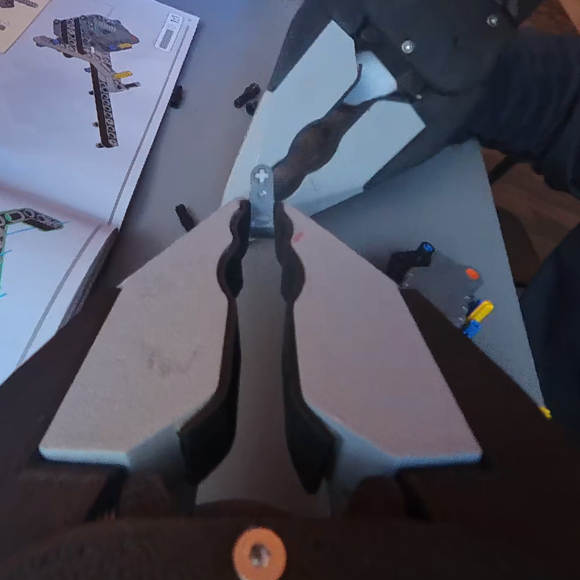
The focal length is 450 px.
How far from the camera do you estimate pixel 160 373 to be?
77 mm

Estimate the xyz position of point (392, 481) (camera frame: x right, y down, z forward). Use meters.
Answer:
(0.013, 0.026, 0.065)

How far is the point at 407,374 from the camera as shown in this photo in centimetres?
8.0

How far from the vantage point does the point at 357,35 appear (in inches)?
7.53

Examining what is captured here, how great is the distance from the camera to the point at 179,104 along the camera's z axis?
246mm

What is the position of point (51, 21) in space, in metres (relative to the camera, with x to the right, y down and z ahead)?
(-0.138, -0.155, 0.234)

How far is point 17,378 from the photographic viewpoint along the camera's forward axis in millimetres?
74

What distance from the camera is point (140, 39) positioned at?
25.7cm

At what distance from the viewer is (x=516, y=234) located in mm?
472

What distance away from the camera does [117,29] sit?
0.254 metres

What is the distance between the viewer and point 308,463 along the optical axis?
3.16 inches

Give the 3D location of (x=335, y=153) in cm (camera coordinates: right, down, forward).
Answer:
(1.9, -6.3, 19.8)

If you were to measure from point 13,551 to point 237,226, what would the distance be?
81 mm
